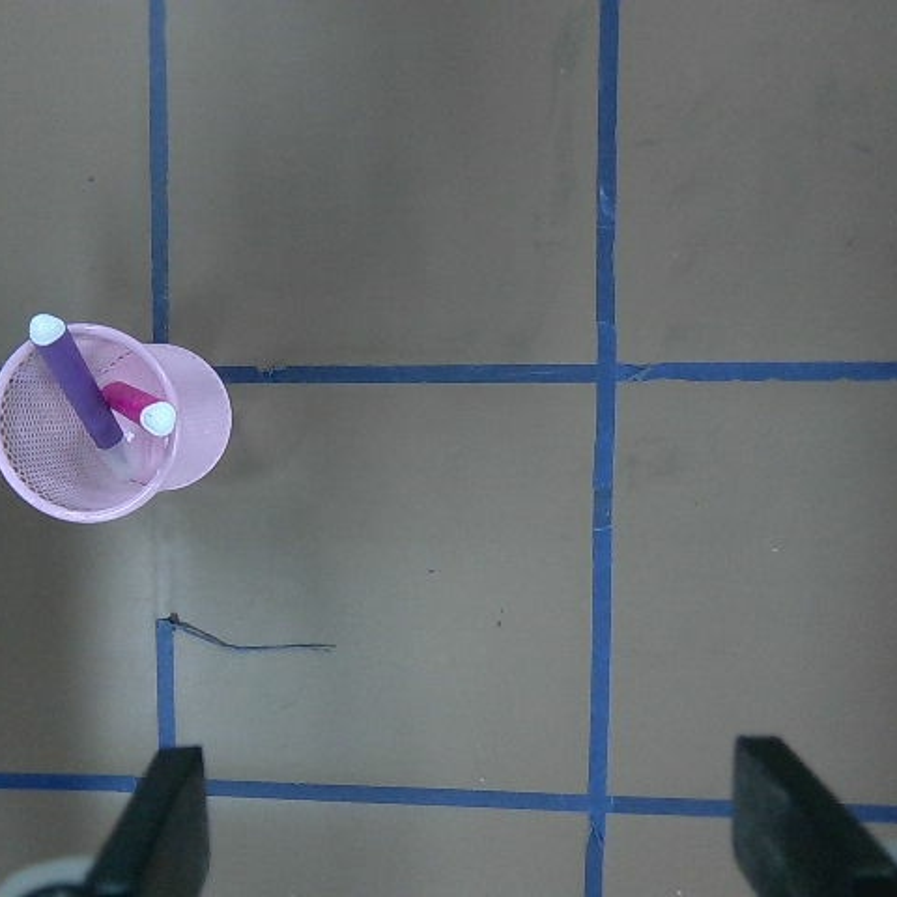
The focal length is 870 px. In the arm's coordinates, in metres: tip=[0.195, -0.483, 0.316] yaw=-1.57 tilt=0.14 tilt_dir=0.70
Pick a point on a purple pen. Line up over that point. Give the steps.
Purple pen: at (53, 341)
Where the gripper would land: (477, 550)
Gap right in the picture ~ -0.157 m
Gap up in the picture ~ 0.101 m
Picture right, in the arm's axes = (cos(yaw), sin(yaw)) = (cos(-1.57), sin(-1.57)) = (0.001, -1.000)
Picture up, in the arm's axes = (-sin(yaw), cos(yaw)) = (1.000, 0.001)
Move = gap right * picture right + gap up * picture up = -0.157 * (0.001, -1.000) + 0.101 * (1.000, 0.001) = (0.101, 0.157) m
Target = tip + move = (0.195, -0.483) + (0.101, 0.157) = (0.296, -0.326) m
Distance to move = sqrt(0.101**2 + 0.157**2) = 0.187 m
Already lined up (within 0.02 m)? 0.187 >= 0.02, so no
